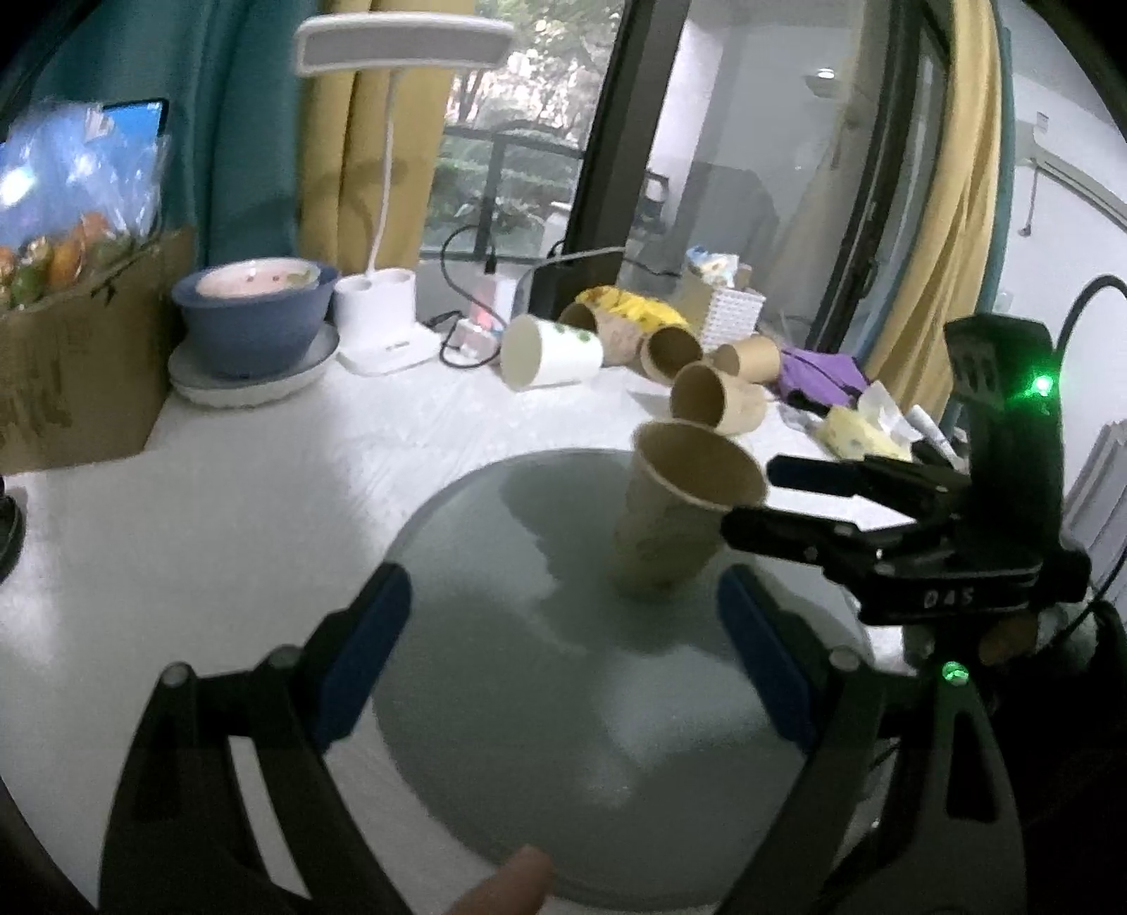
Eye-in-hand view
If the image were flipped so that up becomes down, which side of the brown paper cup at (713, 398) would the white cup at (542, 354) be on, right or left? left
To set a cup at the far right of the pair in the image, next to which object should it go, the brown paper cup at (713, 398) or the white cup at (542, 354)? the brown paper cup
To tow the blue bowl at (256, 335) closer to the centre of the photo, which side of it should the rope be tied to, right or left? right
